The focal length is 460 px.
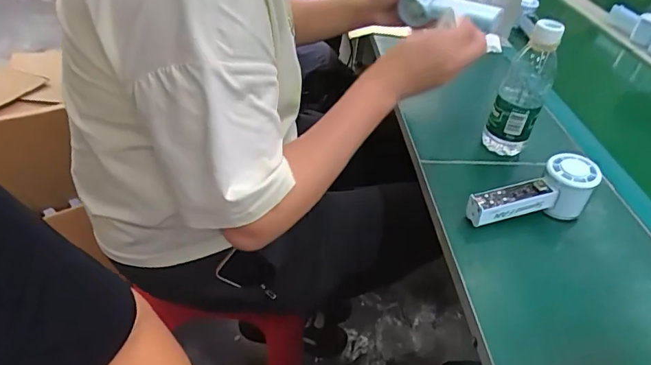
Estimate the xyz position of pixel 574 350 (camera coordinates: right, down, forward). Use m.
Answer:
(0.240, 0.162, 0.443)

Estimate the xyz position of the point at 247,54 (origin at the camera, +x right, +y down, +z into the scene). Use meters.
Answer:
(-0.071, -0.117, 0.421)

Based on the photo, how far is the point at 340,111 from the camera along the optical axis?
1.756ft

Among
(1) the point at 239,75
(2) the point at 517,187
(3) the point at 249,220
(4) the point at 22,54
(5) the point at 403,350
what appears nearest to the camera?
(1) the point at 239,75

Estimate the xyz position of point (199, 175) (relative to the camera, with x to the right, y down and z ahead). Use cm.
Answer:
(-11.9, -0.6, 43.4)

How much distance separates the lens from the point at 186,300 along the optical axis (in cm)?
66.4

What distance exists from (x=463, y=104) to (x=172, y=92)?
703 millimetres

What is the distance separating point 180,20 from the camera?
1.284 feet

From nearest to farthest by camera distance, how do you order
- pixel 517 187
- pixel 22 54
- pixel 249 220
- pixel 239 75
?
1. pixel 239 75
2. pixel 249 220
3. pixel 517 187
4. pixel 22 54

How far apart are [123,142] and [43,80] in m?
1.752

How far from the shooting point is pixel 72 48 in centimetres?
46.9

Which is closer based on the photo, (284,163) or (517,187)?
(284,163)

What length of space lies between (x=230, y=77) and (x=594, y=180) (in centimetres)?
41.8

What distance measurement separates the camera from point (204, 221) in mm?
481

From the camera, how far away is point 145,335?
34.8 cm

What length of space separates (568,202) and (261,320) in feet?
1.684

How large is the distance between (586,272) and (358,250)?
1.012ft

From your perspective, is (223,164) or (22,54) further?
(22,54)

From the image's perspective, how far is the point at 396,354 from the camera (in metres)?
1.217

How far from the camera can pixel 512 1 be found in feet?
3.214

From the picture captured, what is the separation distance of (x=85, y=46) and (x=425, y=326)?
1.070 metres

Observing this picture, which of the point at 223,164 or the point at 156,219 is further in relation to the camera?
the point at 156,219

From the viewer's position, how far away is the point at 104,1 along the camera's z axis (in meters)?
0.404
